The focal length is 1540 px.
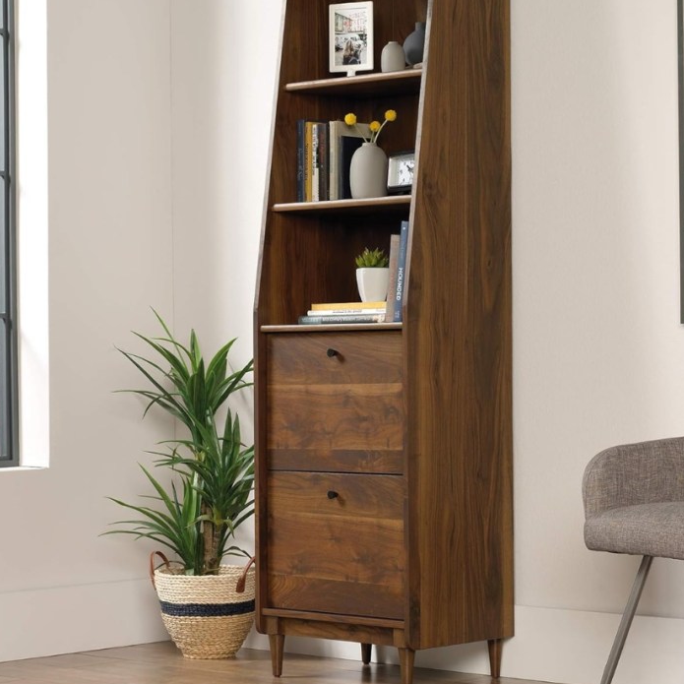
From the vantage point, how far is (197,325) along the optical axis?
203 inches

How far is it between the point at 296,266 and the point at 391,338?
538 mm

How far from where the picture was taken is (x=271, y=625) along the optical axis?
169 inches

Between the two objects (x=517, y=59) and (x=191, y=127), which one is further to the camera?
(x=191, y=127)

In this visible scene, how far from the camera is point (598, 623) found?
13.5 ft

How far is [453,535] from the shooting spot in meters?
4.07

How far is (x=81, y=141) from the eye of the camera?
4.95 metres

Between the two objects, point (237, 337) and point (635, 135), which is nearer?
point (635, 135)

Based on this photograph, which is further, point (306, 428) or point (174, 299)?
point (174, 299)

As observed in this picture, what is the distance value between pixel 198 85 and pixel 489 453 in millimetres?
1748

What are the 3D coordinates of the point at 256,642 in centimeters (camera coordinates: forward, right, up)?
(488, -27, -95)

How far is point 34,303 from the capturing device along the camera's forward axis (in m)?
4.86

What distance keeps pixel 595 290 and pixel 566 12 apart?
0.78 metres

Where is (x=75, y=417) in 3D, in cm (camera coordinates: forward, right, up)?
(488, -85, -24)

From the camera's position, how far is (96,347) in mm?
4951

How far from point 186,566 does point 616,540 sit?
1.80 meters

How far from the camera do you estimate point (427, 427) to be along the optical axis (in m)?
4.00

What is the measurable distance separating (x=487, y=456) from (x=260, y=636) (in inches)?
44.4

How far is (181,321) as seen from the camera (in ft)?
17.0

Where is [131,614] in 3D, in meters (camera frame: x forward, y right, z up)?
(4.96, -0.68, -0.88)

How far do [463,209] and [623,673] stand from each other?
1.30 meters
